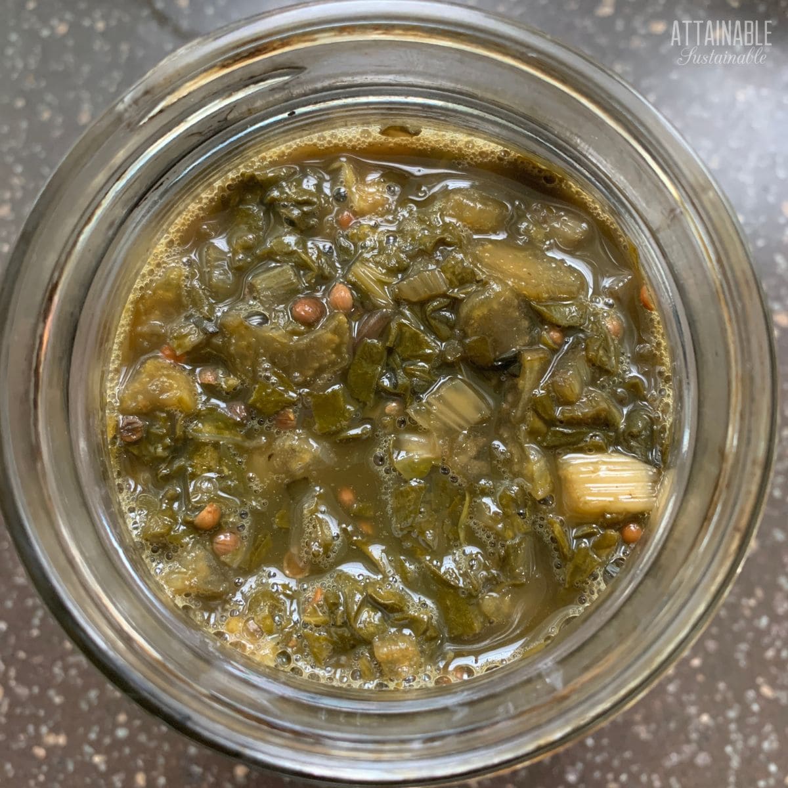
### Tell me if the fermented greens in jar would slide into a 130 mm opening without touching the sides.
Yes.

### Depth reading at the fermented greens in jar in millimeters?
149 mm.

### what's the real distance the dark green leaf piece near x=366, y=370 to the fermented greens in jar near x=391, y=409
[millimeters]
6 mm.

